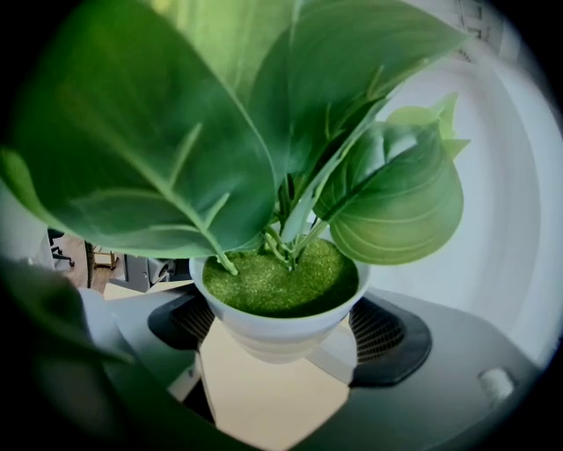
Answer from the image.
what's the real distance the point at (338, 338) to the point at (231, 343)
(A) 0.649 metres (B) 0.403 metres (C) 0.251 metres
-> (C)
Check: the point at (338, 338) nearer than 0.5 metres to camera?
(A) No (B) Yes
-> (B)
Is the point at (398, 280) or is the point at (231, 343) the farther one from the camera?
(A) the point at (398, 280) (B) the point at (231, 343)
-> (A)
Find the distance between the point at (321, 344) and the camera.
(A) 0.409 metres (B) 0.224 metres
-> (B)
Find the depth of the point at (341, 336).
(A) 0.250 metres (B) 0.489 metres (C) 0.127 metres (D) 0.065 metres
-> (A)
